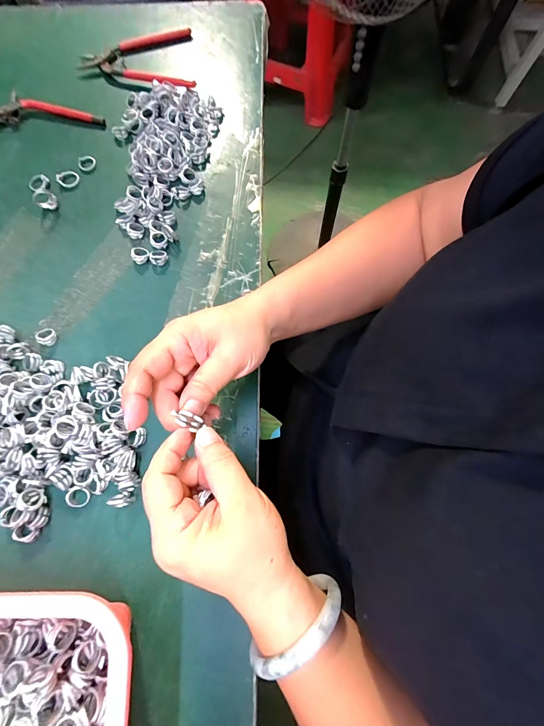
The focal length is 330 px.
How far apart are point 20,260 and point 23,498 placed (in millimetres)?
247

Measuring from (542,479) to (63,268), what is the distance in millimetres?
427

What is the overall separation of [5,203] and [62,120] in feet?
0.42

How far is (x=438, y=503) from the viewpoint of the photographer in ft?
0.54

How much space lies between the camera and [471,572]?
143 millimetres

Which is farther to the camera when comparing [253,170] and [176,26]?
[176,26]

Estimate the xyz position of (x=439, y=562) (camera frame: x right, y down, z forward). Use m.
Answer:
(0.078, 0.093, 0.153)

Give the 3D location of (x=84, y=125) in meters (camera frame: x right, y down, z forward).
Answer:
(-0.229, -0.290, 0.398)

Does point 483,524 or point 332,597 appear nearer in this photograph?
point 483,524

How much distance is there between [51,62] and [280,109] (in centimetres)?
112.3

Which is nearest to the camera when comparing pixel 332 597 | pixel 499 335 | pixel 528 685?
pixel 528 685

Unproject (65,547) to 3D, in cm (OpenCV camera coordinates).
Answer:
(-17.2, 15.4, 27.3)

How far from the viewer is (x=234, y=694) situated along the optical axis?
0.24 m

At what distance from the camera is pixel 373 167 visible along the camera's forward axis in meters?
1.29

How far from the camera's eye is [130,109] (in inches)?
15.47

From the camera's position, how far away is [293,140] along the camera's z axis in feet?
4.63

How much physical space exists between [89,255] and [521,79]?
1.94 meters

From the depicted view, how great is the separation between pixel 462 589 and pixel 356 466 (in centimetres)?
9.6

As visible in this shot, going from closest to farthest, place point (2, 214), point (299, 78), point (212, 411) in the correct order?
point (212, 411)
point (2, 214)
point (299, 78)

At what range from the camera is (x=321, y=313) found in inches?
11.54

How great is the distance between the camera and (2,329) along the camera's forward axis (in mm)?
312

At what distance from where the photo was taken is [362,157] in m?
1.33

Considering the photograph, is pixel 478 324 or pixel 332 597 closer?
pixel 478 324
